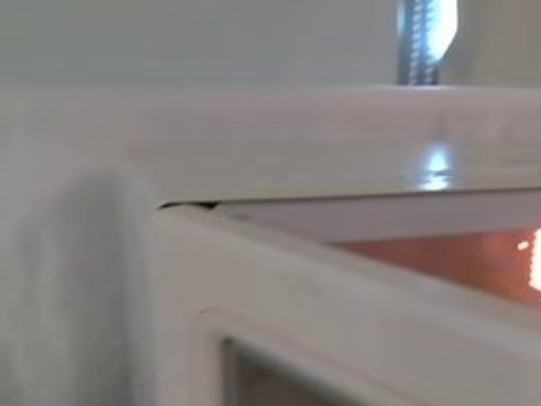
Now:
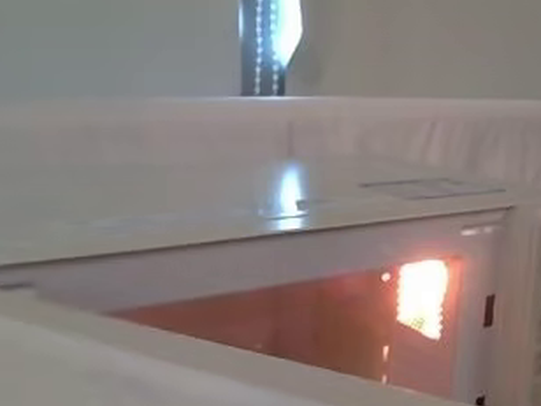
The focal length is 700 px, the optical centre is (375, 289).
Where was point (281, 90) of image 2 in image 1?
[435, 81]
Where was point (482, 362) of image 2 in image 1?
out of view
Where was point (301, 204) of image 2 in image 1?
[446, 172]
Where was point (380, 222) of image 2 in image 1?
[520, 189]
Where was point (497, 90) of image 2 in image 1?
out of view
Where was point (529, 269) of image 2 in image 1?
out of view
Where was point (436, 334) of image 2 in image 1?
out of view
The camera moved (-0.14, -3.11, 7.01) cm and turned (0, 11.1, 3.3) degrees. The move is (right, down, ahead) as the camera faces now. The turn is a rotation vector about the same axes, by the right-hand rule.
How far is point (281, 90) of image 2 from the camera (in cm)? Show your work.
Match in image 1: (435, 81)
Lens distortion: small
With the camera's turn undone = (435, 81) rotated by (0, -11.1, -3.3) degrees = (287, 81)
Shift in y = 81 - 90 = -9 px, too small to triangulate
Depth ≈ 95.5 cm
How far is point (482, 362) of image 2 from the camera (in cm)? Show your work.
Match in image 1: out of view, so can't triangulate
Depth ≈ 48.3 cm
